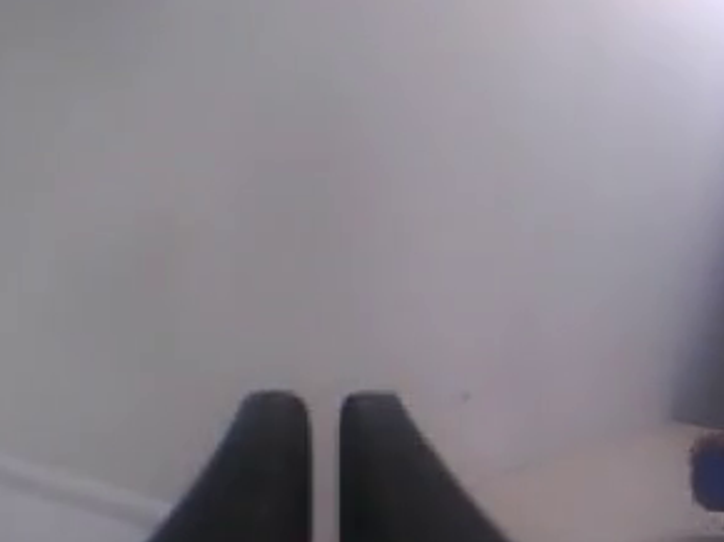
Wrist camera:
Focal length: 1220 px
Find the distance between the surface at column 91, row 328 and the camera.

89.8 cm

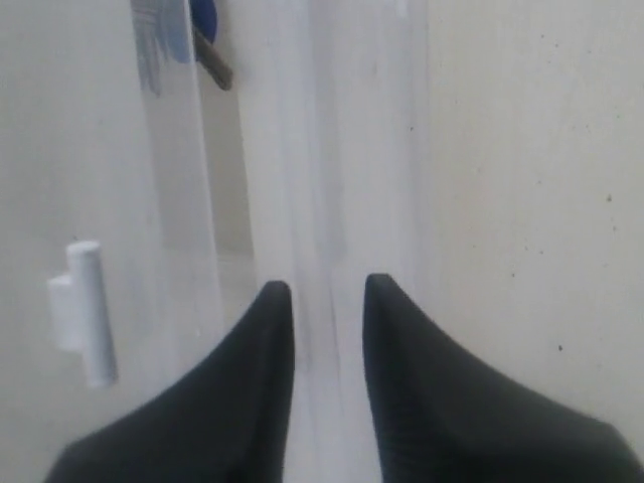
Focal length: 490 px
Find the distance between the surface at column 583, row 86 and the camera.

20.1 cm

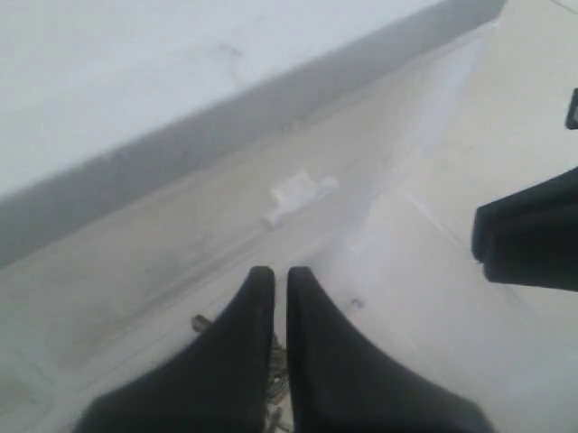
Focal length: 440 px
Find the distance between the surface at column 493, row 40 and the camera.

54.2 cm

